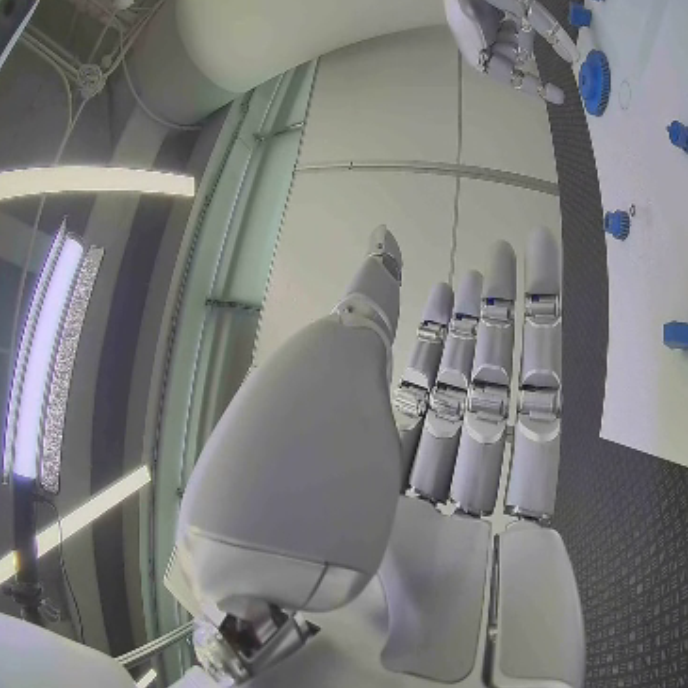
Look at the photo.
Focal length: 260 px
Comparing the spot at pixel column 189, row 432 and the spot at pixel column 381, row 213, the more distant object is the spot at pixel column 189, row 432.
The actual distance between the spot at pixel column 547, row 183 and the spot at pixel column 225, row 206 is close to 211.8 cm.
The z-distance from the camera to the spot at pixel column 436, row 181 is 97.7 cm.
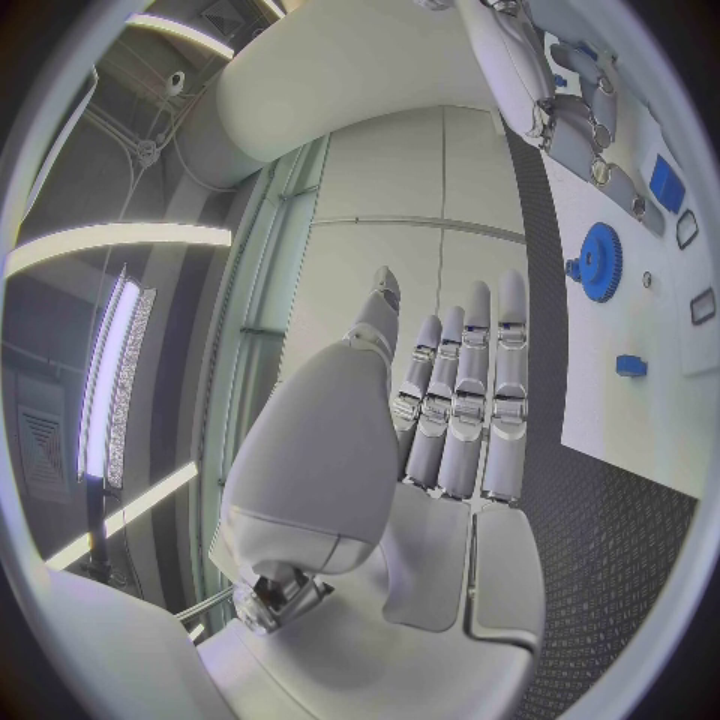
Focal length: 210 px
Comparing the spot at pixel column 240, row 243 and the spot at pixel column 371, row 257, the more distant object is the spot at pixel column 240, row 243.
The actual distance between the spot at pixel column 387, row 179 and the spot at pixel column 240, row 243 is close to 142.6 cm.
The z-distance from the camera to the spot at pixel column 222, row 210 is 166.6 cm.
